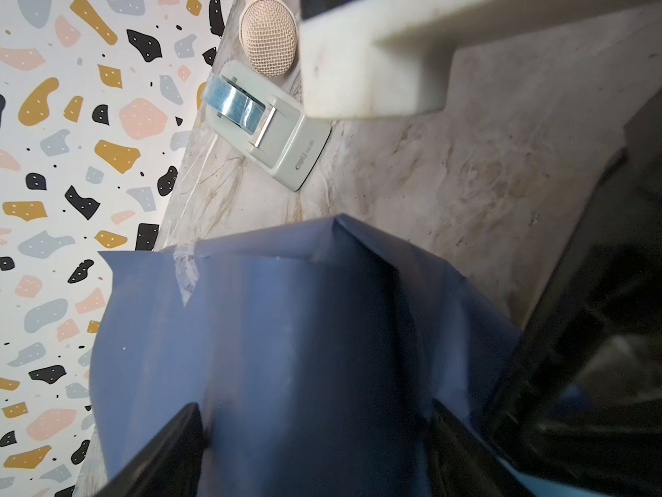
How far is the spot at x=109, y=289 from where the picture was taken? Answer: around 17.4 inches
How far is the spot at x=18, y=116 from where the picture was taken? Answer: around 13.1 inches
Please report the distance between the lens and the spot at x=599, y=389. Answer: around 3.5 inches
